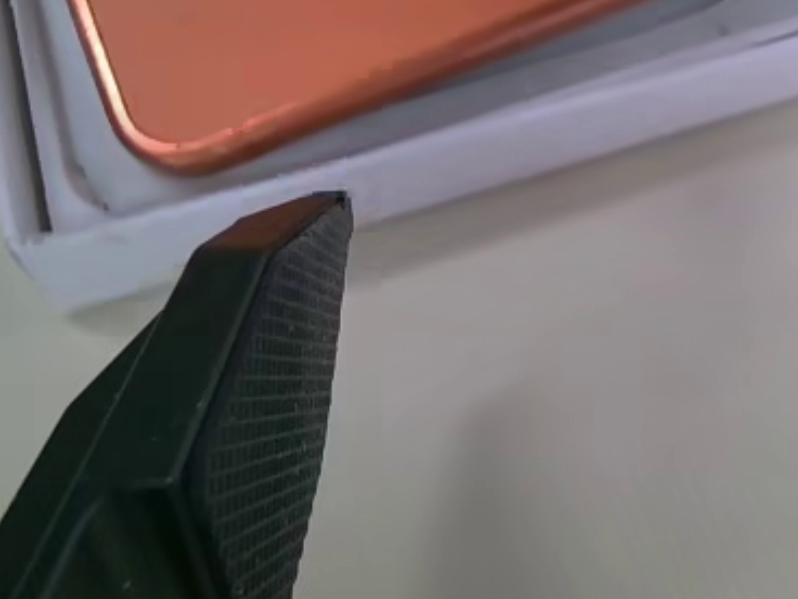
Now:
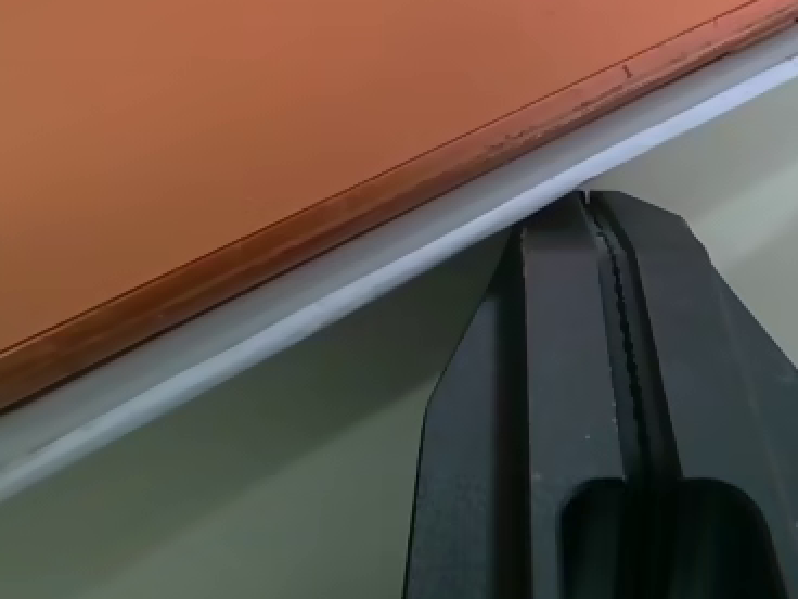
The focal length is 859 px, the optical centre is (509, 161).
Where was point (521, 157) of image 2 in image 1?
moved
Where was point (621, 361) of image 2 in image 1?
on the gripper
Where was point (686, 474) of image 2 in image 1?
on the gripper
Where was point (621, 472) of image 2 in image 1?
on the gripper
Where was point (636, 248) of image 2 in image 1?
on the gripper
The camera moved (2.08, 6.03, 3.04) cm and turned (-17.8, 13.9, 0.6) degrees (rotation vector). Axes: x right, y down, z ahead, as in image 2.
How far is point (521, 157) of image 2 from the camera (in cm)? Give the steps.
Match in image 1: it moved, so can't triangulate
Depth by eye ≈ 8.4 cm
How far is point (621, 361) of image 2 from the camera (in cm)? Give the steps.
Match in image 1: it moves with the camera, so can't triangulate
Depth by eye ≈ 6.8 cm
